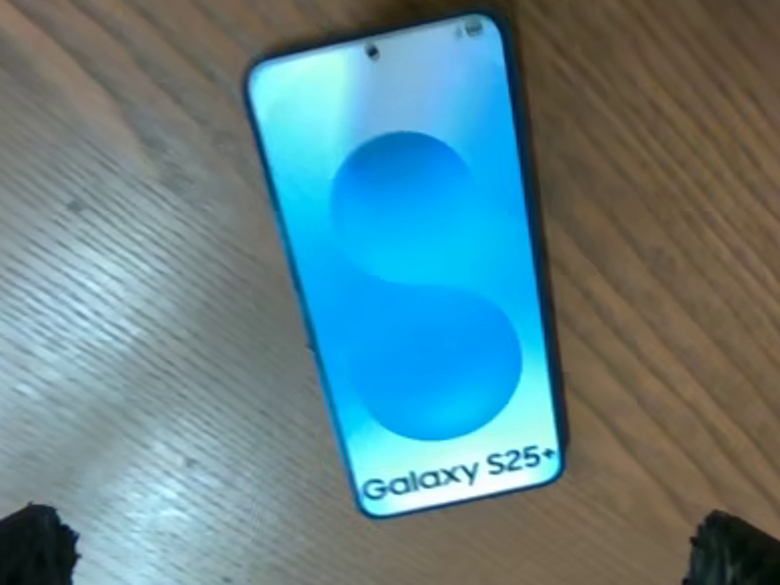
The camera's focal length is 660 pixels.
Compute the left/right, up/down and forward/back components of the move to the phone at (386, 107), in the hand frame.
Right: 0.1cm, up: 4.4cm, forward: 12.2cm.
